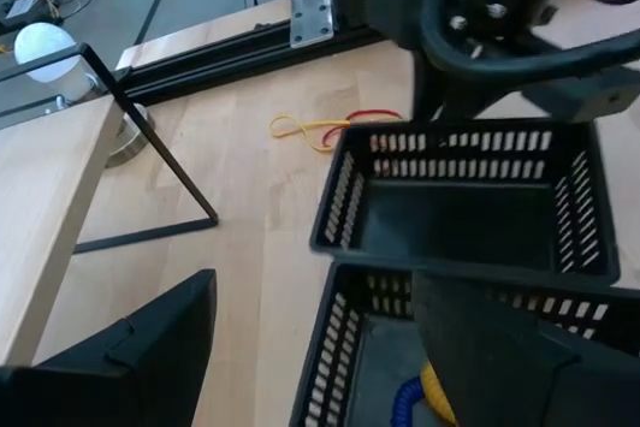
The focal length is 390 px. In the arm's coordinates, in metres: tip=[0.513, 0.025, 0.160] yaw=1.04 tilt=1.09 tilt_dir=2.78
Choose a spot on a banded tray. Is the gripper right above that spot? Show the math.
Banded tray: at (371, 354)
Spot straight below the gripper: (380, 417)
Gap right in the image ≈ 0.001 m
Gap up in the image ≈ 0.035 m
Image right, in the arm's axes = (cos(yaw), sin(yaw)) = (cos(1.04), sin(1.04)) = (0.506, 0.862)
Image up, in the arm's axes = (-sin(yaw), cos(yaw)) = (-0.862, 0.506)
Move = gap right · image right + gap up · image up = 0.001 · (0.506, 0.862) + 0.035 · (-0.862, 0.506) = (-0.030, 0.019) m
Target = tip + move = (0.513, 0.025) + (-0.030, 0.019) = (0.483, 0.044) m
Length of the move = √((-0.030)² + 0.019²) = 0.036 m
Lined up (within 0.02 m)? 0.036 ≥ 0.02, so no
